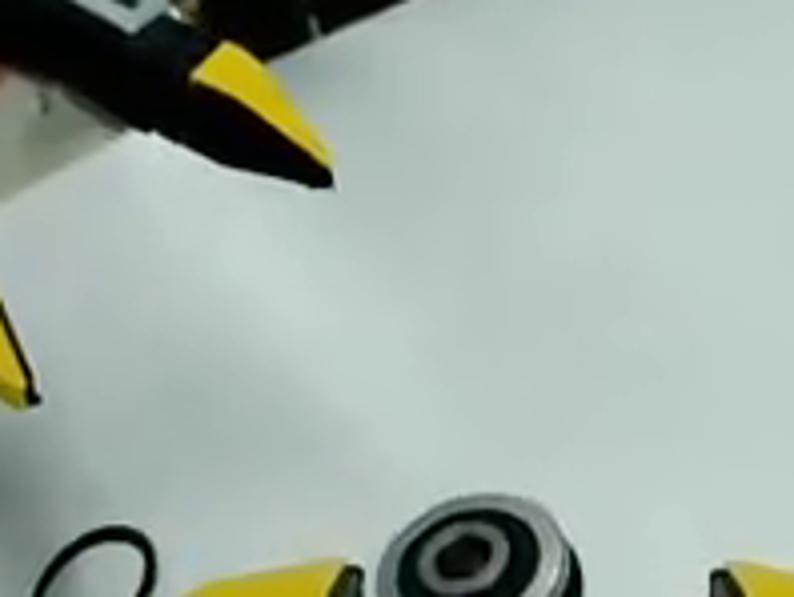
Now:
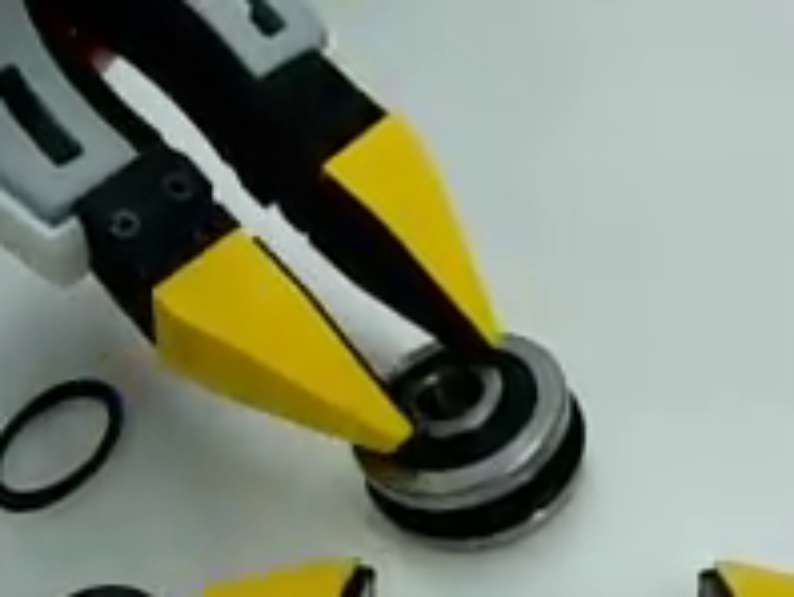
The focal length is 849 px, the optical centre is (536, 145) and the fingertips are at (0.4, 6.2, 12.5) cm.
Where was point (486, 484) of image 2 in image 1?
out of view
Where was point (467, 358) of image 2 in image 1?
[475, 520]
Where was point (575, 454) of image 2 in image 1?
out of view
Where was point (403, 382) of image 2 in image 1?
[418, 544]
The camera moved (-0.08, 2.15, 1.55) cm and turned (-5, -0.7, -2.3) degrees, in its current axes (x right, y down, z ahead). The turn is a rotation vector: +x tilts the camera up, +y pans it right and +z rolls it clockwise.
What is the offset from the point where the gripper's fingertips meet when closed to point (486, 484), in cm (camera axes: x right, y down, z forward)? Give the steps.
Same point in image 1: out of view, so can't triangulate
Depth by eye: about 13.3 cm
Right of the camera: about -0.8 cm
Down from the camera: about 5.6 cm
From the fingertips = (right, down, depth) - fingertips = (-0.8, 5.6, 13.3) - (0.4, 6.2, 12.5) = (-1.2, -0.6, 0.8) cm
Would the fingertips close on that exact spot? maybe
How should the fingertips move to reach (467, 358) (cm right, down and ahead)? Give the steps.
Same point in image 1: (475, 520)
Lens distortion: too large to triangulate
Depth by eye: about 15.6 cm
Right of the camera = (x - centre x) * depth / focal length = (467 - 536) * 15.6 / 849 = -1.3 cm
Down from the camera = (y - centre y) * depth / focal length = (358 - 145) * 15.6 / 849 = 3.9 cm
From the fingertips = (right, down, depth) - fingertips = (-1.3, 3.9, 15.6) - (0.4, 6.2, 12.5) = (-1.7, -2.3, 3.1) cm
Would the fingertips close on that exact spot? no
